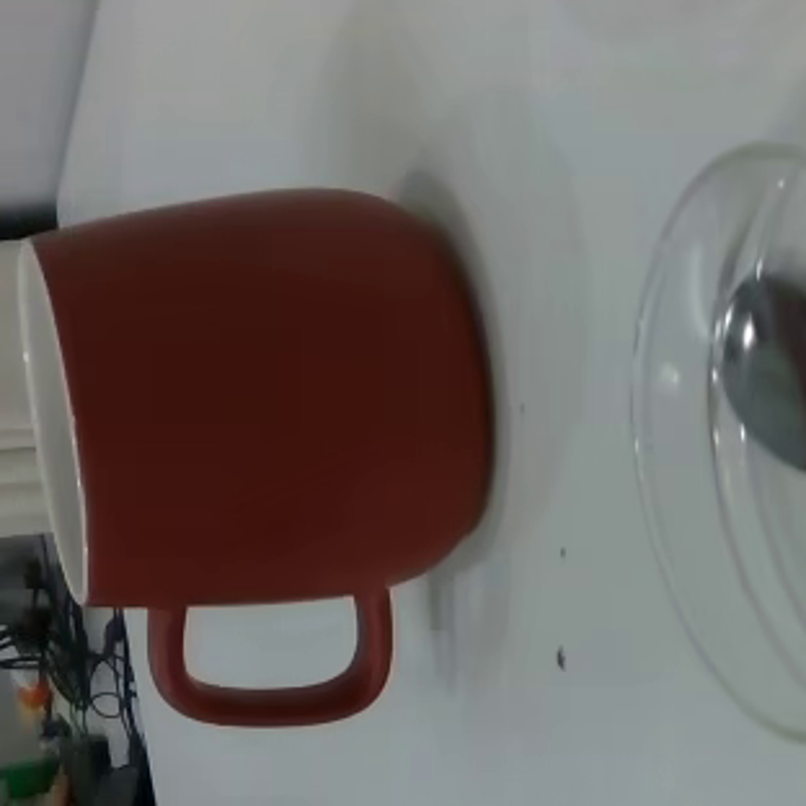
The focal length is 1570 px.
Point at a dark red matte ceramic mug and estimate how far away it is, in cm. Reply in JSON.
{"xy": [259, 393], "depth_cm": 31.4}
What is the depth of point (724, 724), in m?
0.266
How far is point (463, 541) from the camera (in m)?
0.372
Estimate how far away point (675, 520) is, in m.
0.272
